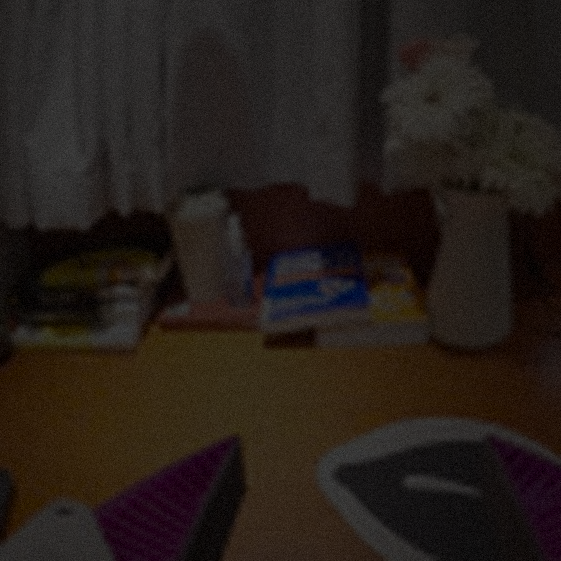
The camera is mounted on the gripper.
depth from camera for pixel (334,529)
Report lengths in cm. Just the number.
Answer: 41.1
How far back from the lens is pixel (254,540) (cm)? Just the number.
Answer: 40.8
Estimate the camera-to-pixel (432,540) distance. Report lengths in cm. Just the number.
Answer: 38.2
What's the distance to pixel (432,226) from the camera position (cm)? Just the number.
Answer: 81.1
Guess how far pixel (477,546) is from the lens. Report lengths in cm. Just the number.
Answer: 36.6
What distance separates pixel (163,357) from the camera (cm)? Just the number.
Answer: 67.7
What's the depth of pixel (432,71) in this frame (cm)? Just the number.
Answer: 50.0
